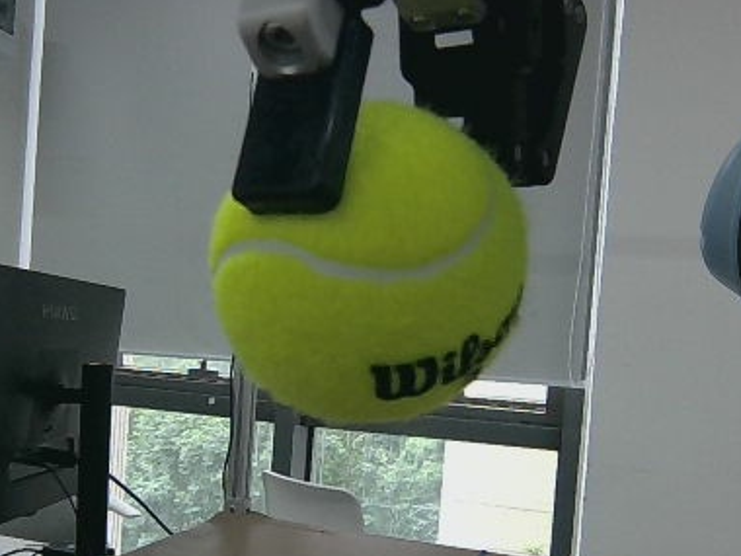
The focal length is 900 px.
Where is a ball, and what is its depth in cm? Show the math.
Position in the image: (363, 309)
Endpoints: (240, 363), (509, 183)
Apparent size = √((509 - 240)² + (363 - 183)²) = 324 px
Physical size ≈ 6.8 cm
Depth = focal length × physical size / apparent size = 900 × 6.8 / 324 = 18.9 cm
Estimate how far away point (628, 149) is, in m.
2.277
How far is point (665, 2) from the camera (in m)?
2.248
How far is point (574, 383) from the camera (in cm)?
239.2
